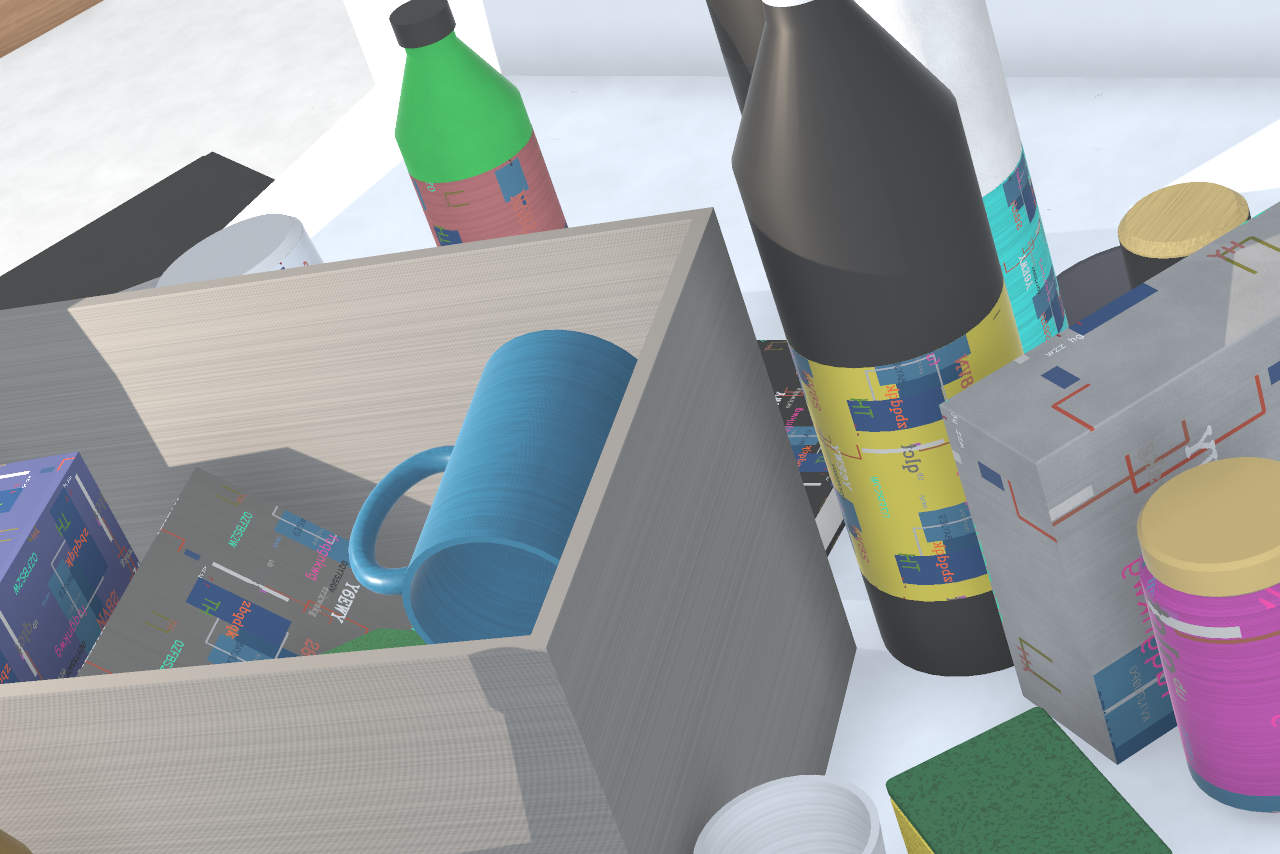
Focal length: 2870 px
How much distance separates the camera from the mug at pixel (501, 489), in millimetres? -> That's 1016 mm.
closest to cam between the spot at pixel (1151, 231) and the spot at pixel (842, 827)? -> the spot at pixel (842, 827)
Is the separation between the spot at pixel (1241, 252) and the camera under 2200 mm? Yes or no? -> Yes
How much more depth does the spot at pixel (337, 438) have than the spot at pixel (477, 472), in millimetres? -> Around 165 mm, I think.
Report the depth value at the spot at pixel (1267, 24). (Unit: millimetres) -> Its depth is about 1481 mm.
